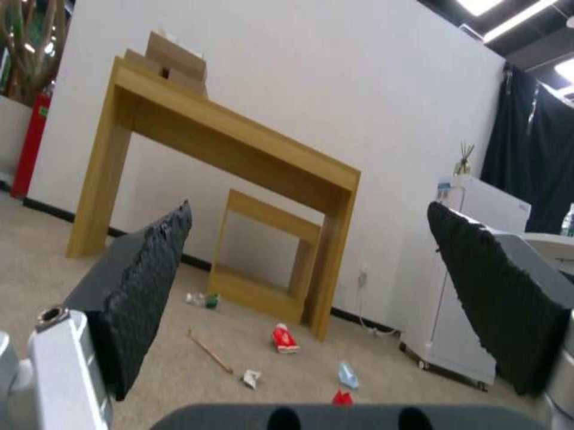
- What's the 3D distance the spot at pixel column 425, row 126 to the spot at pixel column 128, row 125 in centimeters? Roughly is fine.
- 219 cm
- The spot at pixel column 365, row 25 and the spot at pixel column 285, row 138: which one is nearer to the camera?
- the spot at pixel column 285, row 138
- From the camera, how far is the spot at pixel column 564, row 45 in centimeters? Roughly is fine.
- 463 cm
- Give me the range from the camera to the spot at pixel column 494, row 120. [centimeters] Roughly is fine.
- 252 cm
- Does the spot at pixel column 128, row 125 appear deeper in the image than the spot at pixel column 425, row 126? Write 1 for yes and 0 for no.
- 0
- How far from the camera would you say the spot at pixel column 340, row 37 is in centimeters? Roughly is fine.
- 219 cm
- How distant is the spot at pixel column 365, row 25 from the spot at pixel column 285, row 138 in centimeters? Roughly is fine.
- 122 cm
